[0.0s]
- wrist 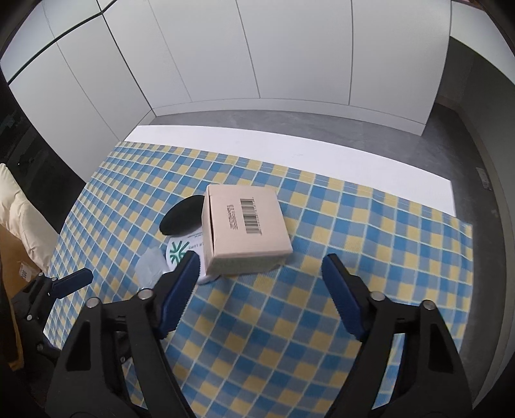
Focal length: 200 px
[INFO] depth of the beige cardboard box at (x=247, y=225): 116mm
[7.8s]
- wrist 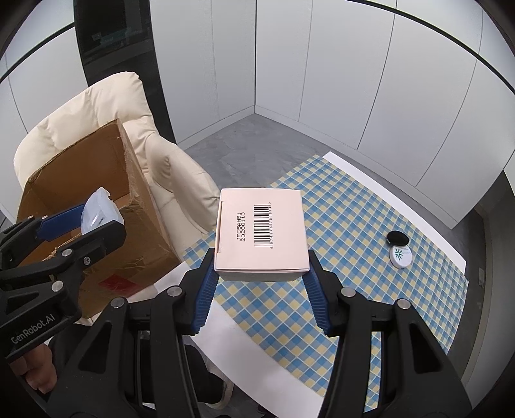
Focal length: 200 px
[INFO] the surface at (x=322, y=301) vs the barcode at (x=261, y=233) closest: the surface at (x=322, y=301)
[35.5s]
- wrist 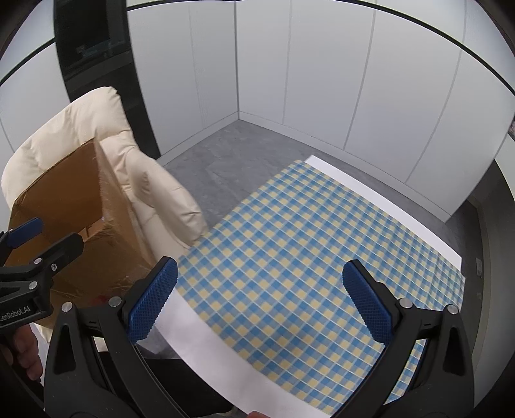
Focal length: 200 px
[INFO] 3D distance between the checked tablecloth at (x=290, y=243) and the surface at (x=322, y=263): 71mm
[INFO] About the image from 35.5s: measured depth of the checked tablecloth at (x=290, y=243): 357mm
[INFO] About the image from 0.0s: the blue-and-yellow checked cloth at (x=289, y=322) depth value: 127mm
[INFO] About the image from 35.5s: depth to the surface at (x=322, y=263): 331mm
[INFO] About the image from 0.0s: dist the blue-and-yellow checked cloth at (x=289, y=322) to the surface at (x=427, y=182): 201mm
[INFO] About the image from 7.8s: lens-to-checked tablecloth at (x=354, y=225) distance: 379mm
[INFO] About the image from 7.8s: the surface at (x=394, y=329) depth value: 52mm
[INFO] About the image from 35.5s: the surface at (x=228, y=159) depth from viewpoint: 1229mm
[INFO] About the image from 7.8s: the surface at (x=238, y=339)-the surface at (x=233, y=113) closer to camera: the surface at (x=238, y=339)
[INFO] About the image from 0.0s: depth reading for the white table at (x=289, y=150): 212mm
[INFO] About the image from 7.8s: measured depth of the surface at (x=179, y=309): 68mm
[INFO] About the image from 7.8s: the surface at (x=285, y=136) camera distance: 1353mm
